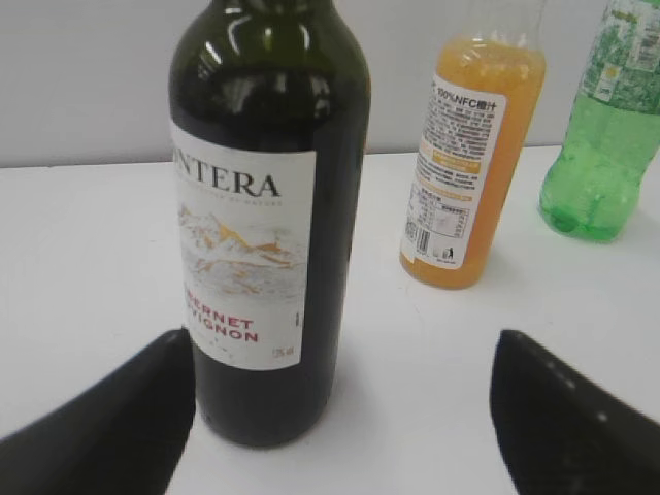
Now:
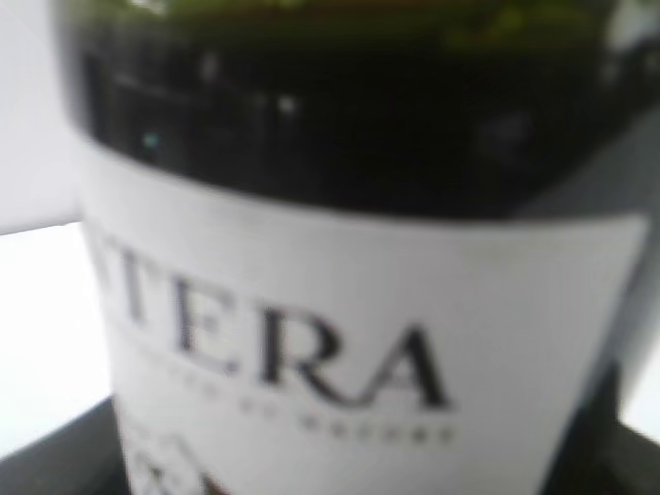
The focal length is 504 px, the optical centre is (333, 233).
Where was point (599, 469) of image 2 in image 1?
on the gripper
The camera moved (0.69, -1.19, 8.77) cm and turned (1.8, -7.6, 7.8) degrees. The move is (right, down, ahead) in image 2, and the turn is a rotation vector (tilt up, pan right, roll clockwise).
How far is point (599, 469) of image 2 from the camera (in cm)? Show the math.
Same point in image 1: it moves with the camera, so can't triangulate
Depth by eye ~ 6.8 cm
